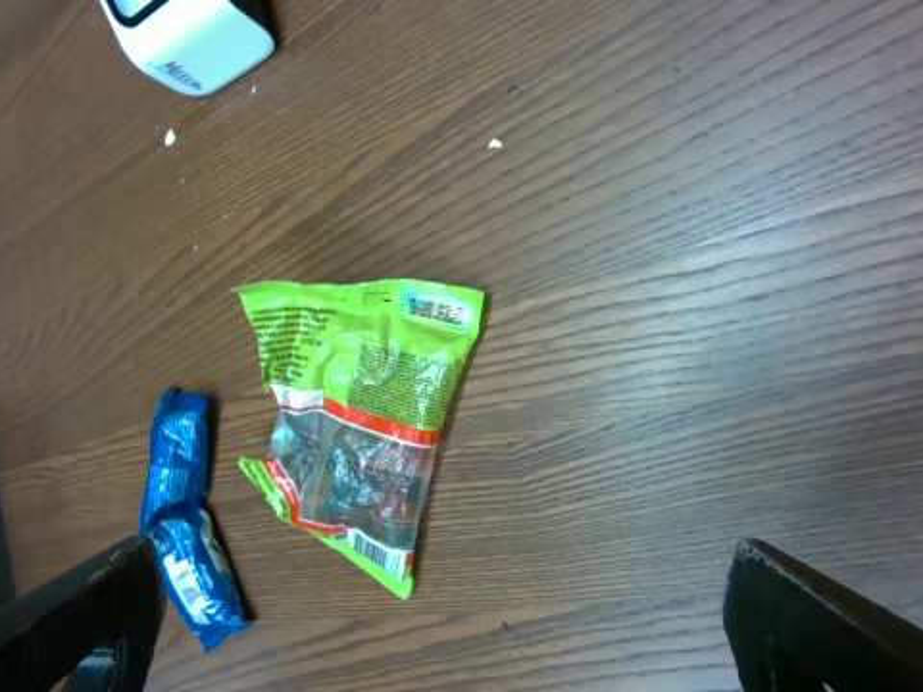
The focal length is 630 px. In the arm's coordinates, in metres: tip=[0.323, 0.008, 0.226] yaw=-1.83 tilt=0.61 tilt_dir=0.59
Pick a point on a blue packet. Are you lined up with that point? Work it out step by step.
Blue packet: at (174, 519)
Going straight down, the gripper lands at: (669, 401)
Offset right in the picture: about -0.331 m
Offset up in the picture: about -0.105 m
Picture right, in the arm's axes = (cos(yaw), sin(yaw)) = (cos(-1.83), sin(-1.83)) = (-0.256, -0.967)
Picture up, in the arm's axes = (-sin(yaw), cos(yaw)) = (0.967, -0.256)
Move = offset right * picture right + offset up * picture up = -0.331 * (-0.256, -0.967) + (-0.105) * (0.967, -0.256) = (-0.017, 0.347) m
Target = tip + move = (0.323, 0.008) + (-0.017, 0.347) = (0.306, 0.355) m
Length of the move = sqrt((-0.017)^2 + 0.347^2) = 0.347 m
Lined up (within 0.02 m)? 0.347 >= 0.02, so no
